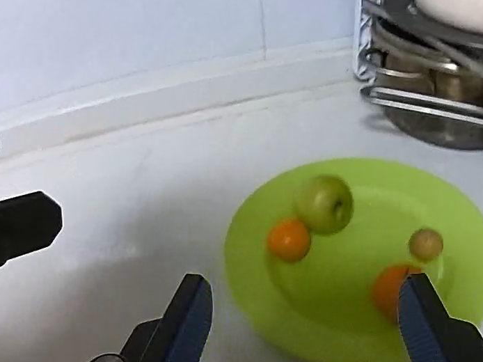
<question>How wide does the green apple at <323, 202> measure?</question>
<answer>4.8 cm</answer>
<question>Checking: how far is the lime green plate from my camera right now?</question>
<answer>30.3 cm</answer>
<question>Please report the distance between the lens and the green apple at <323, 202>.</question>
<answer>33.9 cm</answer>
